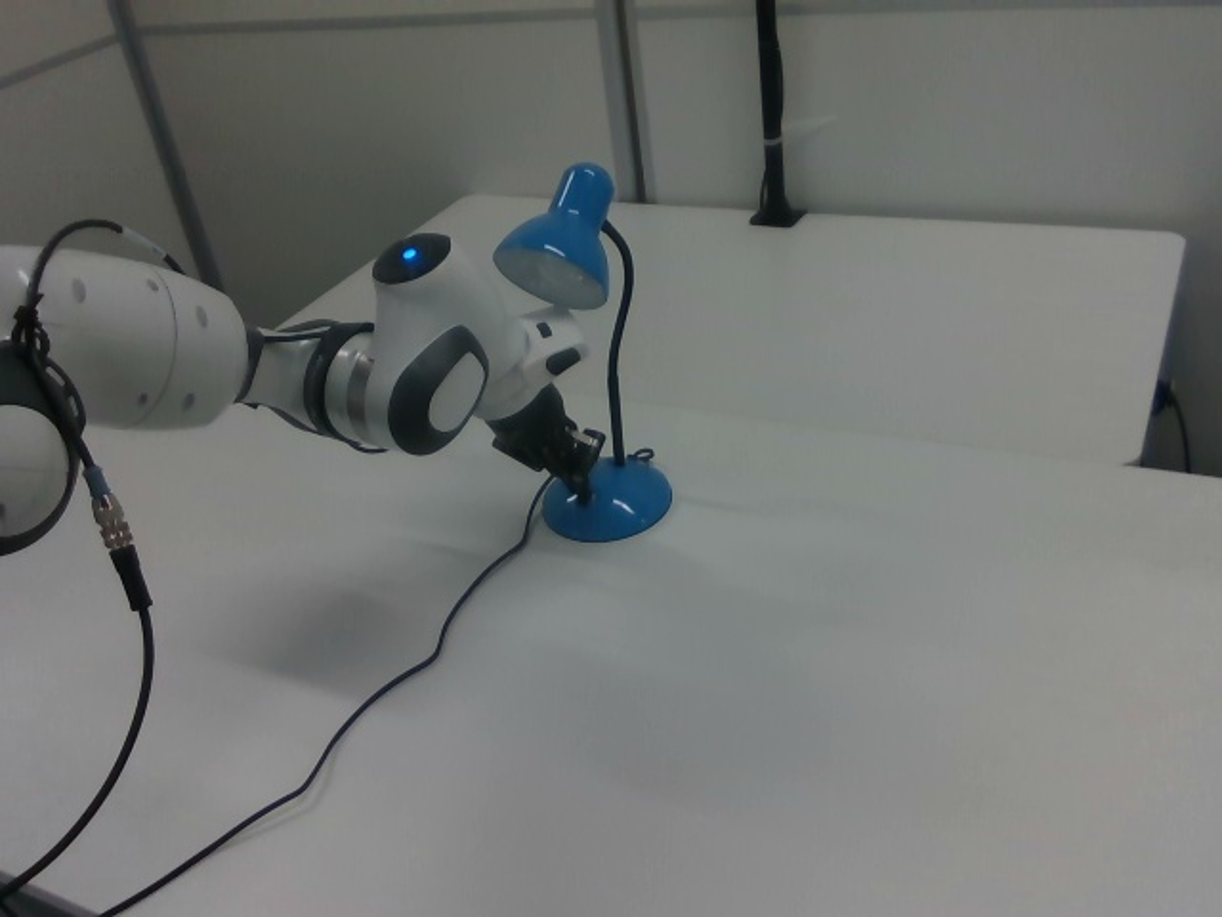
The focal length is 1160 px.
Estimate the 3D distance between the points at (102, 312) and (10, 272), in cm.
5.3
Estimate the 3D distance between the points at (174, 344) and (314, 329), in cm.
28.4
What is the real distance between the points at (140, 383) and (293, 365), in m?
0.256
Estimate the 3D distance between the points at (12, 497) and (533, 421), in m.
0.540
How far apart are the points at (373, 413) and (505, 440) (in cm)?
19.2
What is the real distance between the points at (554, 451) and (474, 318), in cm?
20.5
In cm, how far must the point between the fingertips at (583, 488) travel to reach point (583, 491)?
1.3
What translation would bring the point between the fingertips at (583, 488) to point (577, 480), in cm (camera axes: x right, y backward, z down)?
-0.5, 2.8, -0.9
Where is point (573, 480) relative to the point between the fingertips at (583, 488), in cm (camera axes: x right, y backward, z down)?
-0.9, 3.0, -0.9
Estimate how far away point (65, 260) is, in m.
0.696
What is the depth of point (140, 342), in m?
0.712
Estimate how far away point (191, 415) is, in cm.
76.6
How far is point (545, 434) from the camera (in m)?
1.097
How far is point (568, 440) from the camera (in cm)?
111.6
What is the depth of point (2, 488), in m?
0.591
